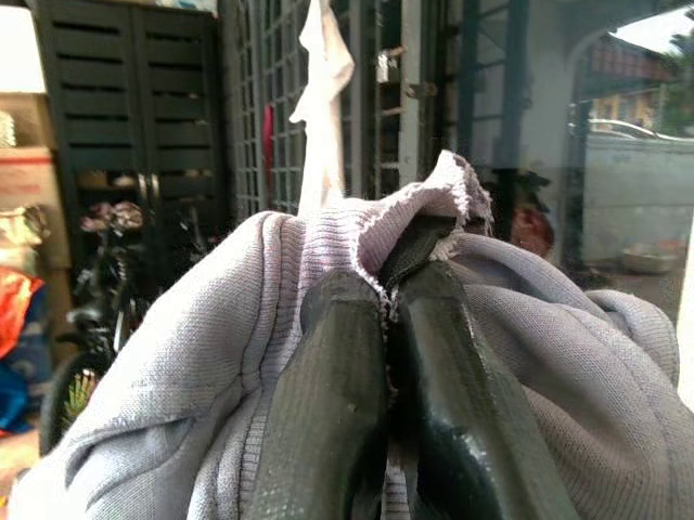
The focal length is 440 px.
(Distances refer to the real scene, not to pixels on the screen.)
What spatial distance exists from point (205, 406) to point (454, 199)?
6.6 centimetres

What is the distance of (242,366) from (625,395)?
7.6 centimetres

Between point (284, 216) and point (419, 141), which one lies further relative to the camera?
point (419, 141)

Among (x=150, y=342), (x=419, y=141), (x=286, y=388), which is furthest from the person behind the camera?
(x=419, y=141)

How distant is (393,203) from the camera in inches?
3.54

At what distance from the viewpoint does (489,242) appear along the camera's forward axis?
10.7 centimetres

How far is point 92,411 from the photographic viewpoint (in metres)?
0.083

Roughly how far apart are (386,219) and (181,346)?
1.85 inches

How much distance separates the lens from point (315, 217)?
10.2 cm

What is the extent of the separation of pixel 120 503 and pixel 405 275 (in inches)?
2.59

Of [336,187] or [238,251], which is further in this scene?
[336,187]

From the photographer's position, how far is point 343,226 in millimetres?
93

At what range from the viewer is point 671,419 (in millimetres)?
79

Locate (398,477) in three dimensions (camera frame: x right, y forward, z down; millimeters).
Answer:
(9, 74, 38)

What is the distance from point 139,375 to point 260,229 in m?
0.041

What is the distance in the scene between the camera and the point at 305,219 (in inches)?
4.21

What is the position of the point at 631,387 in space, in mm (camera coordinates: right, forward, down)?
(53, 82, 25)

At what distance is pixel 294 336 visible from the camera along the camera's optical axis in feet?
0.320

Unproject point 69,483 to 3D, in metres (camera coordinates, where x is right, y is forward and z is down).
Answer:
(-0.051, 0.080, 0.042)

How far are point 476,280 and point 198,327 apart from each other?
0.209 ft

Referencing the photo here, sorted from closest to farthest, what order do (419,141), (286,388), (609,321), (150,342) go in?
(286,388) → (150,342) → (609,321) → (419,141)

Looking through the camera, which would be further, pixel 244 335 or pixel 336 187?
pixel 336 187

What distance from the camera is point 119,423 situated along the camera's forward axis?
81mm
